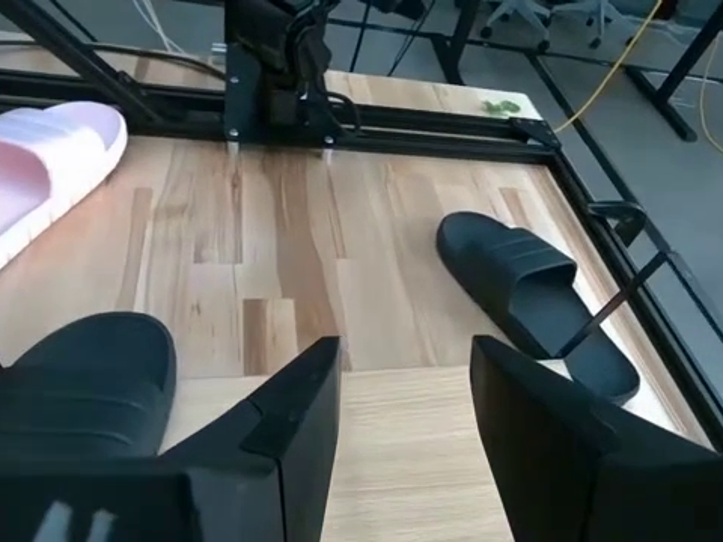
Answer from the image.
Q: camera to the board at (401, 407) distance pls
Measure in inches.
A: Approximately 14 inches.
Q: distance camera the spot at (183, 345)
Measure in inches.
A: Its depth is about 15 inches.
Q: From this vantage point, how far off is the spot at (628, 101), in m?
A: 2.94 metres.
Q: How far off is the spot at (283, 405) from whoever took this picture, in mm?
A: That's 71 millimetres.
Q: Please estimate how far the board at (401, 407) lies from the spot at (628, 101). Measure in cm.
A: roughly 325 centimetres
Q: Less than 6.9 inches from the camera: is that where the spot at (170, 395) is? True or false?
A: False.
